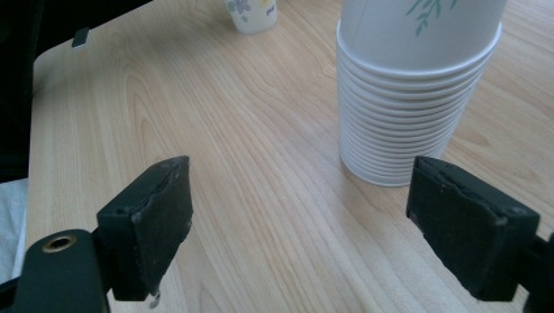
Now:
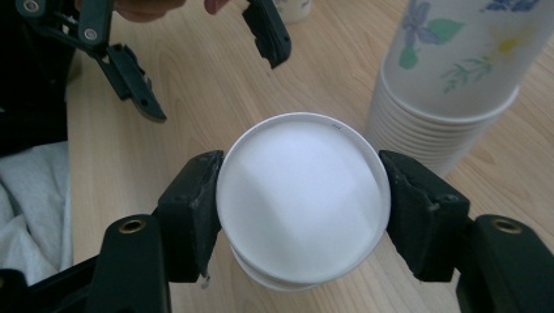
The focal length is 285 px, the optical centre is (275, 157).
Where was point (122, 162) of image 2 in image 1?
[82, 190]
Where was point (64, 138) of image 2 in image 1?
[25, 171]
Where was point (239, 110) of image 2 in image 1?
[207, 122]
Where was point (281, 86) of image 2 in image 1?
[251, 93]
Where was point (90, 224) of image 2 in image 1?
hidden
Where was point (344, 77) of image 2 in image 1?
[316, 76]
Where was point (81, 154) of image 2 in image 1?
[40, 187]
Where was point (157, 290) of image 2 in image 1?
on the gripper
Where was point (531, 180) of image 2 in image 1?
[534, 159]
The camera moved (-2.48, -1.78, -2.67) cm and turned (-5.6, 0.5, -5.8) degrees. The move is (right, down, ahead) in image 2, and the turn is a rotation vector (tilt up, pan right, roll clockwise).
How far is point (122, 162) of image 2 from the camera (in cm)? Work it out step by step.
In image 1: (82, 190)
Lens distortion: small
With the camera's turn undone = (82, 190) rotated by (5.6, -0.5, 5.8) degrees = (78, 142)
Disparity in x = 78 - 122 = -44 px
Pixels from centre = 78 - 275 = -197 px
Depth = (focal length * move right - pixels from centre * move ahead) / disparity = (285 * (-2.48) - (-197) * (-2.67)) / (-44) = (-706.8 - 525.99) / (-44) = -1232.79 / (-44) = 28.0 cm
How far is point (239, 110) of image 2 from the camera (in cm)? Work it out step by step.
In image 1: (207, 122)
Lens distortion: small
With the camera's turn undone = (207, 122) rotated by (5.6, -0.5, 5.8) degrees = (208, 86)
Disparity in x = 208 - 239 = -31 px
Pixels from centre = 208 - 275 = -67 px
Depth = (focal length * move right - pixels from centre * move ahead) / disparity = (285 * (-2.48) - (-67) * (-2.67)) / (-31) = (-706.8 - 178.89) / (-31) = -885.69 / (-31) = 28.6 cm
